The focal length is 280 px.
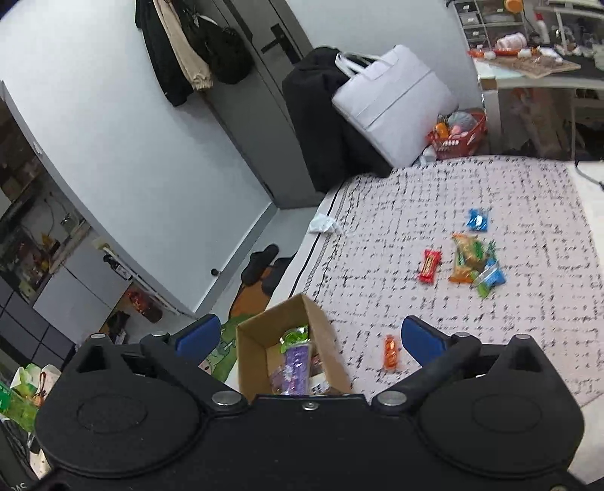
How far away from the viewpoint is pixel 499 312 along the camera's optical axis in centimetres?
36.7

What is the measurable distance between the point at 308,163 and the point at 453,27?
0.75 meters

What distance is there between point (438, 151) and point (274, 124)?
3.240ft

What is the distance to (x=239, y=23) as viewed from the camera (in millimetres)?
991

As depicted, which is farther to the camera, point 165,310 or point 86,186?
point 165,310

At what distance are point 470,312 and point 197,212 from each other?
144.5cm

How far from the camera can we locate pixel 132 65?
1.05 m

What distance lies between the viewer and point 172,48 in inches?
41.17

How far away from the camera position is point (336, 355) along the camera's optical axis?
44.3 cm

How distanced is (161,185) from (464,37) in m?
1.49

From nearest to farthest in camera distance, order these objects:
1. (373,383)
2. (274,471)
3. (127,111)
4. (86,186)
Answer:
(274,471) < (373,383) < (86,186) < (127,111)

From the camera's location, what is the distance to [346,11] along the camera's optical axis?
797 millimetres

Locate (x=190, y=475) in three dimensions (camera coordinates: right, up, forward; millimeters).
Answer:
(-20, -38, 33)

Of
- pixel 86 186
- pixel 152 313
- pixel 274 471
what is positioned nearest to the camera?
pixel 274 471

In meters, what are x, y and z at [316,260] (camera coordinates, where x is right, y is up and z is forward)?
(0.017, -0.026, 0.682)

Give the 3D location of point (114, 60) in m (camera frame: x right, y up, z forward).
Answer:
(-1.024, 0.989, 0.961)

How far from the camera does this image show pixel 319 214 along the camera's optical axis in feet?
2.46

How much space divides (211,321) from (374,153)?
2.377ft

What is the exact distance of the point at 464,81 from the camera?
31.72 inches

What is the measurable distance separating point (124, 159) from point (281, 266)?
3.209 ft

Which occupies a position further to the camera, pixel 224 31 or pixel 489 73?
pixel 224 31

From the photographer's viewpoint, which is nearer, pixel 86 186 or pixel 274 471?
pixel 274 471

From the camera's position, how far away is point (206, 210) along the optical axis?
153.5 centimetres
